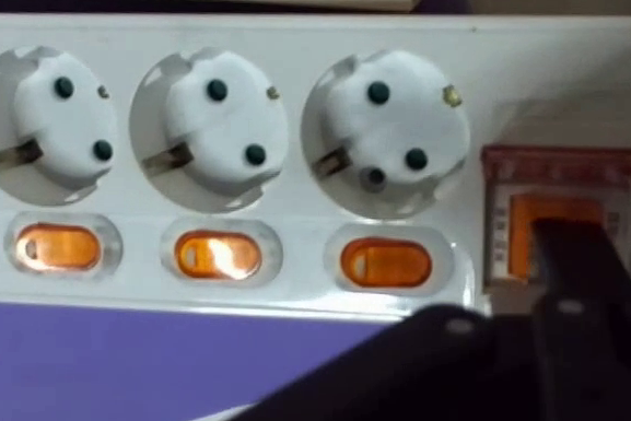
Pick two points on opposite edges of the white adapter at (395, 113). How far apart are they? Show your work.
Actual size ≈ 3.6 cm
Endpoints: (362, 190), (420, 57)
Apparent size = sqrt((420 - 362)^2 + (190 - 57)^2) = 145 px
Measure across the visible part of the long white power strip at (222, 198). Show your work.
Actual size ≈ 7.3 cm
Endpoints: (222, 311), (223, 17)
Apparent size = sqrt((223 - 222)^2 + (311 - 17)^2) = 294 px
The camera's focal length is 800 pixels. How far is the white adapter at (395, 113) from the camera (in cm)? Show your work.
Depth = focal length * actual size / apparent size = 800 * 3.6 / 145 = 19.9 cm
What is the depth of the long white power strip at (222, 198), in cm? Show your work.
Depth = focal length * actual size / apparent size = 800 * 7.3 / 294 = 19.9 cm
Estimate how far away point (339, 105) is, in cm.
19.7
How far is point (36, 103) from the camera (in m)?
0.211
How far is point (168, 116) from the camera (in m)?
0.203
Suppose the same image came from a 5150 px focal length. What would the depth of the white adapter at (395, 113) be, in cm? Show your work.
Depth = focal length * actual size / apparent size = 5150 * 3.6 / 145 = 127.9 cm
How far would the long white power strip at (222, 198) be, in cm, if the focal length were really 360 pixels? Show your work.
Depth = focal length * actual size / apparent size = 360 * 7.3 / 294 = 8.9 cm
